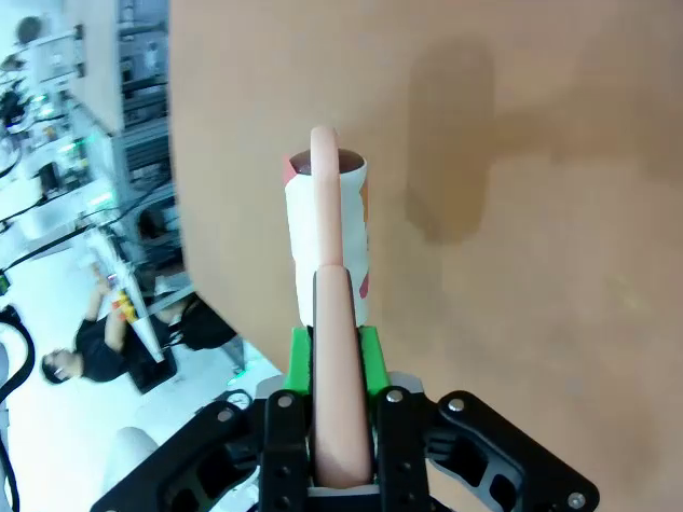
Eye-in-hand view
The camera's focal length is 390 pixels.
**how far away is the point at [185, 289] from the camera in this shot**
1868mm

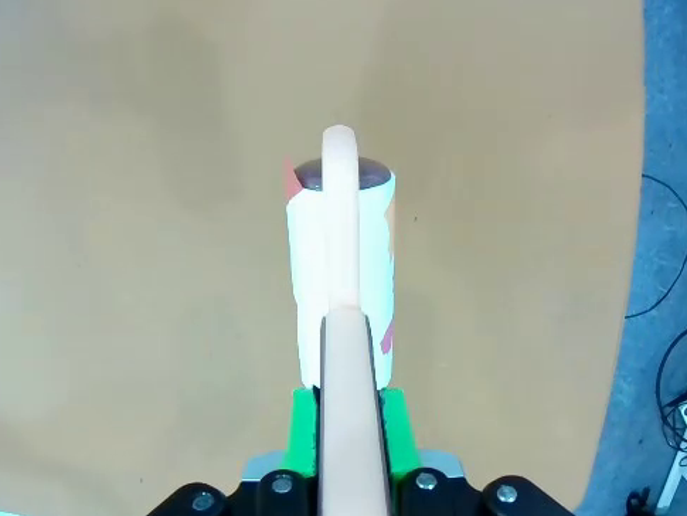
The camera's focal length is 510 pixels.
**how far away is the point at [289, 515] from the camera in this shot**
98mm

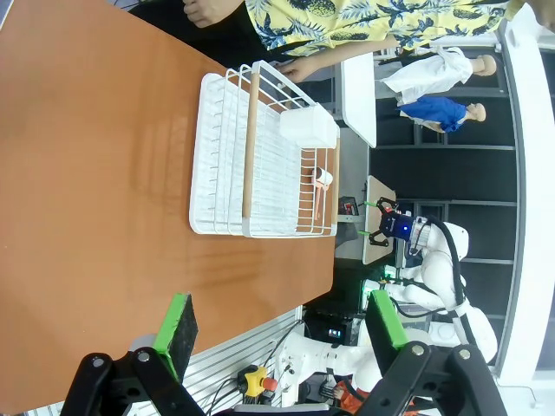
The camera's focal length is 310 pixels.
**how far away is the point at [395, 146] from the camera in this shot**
3872mm

